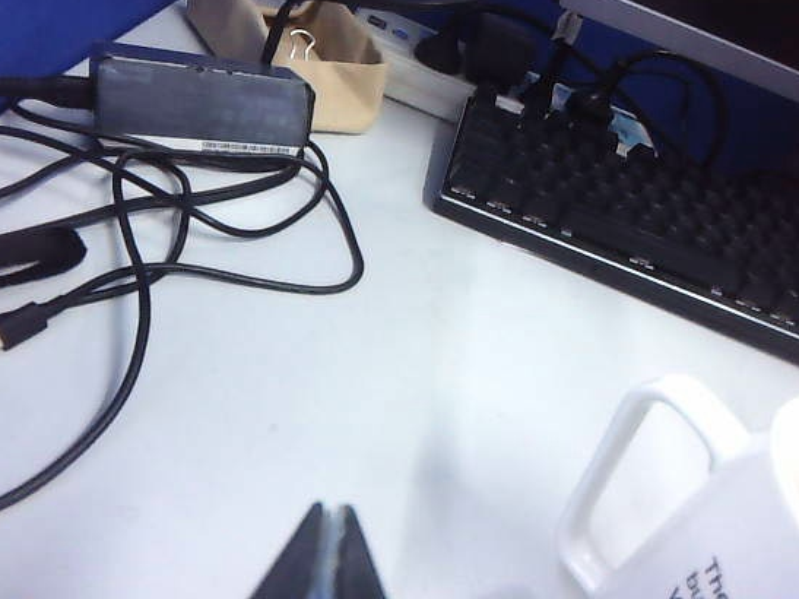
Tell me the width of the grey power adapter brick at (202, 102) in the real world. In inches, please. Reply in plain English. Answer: The grey power adapter brick at (202, 102) is roughly 1.9 in across.
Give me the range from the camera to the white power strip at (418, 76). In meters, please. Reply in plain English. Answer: The white power strip at (418, 76) has a depth from the camera of 0.501 m.
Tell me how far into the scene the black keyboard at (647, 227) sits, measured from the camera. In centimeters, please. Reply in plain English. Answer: The black keyboard at (647, 227) is at a depth of 42.2 cm.
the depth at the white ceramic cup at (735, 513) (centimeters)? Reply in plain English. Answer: The white ceramic cup at (735, 513) lies at roughly 15.0 cm from the camera.
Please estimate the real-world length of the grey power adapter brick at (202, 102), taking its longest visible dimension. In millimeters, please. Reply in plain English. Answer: The object referred to as the grey power adapter brick at (202, 102) is roughly 111 mm long.
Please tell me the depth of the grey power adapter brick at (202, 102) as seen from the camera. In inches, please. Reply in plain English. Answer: The estimated depth of the grey power adapter brick at (202, 102) from the camera is 13.6 in.
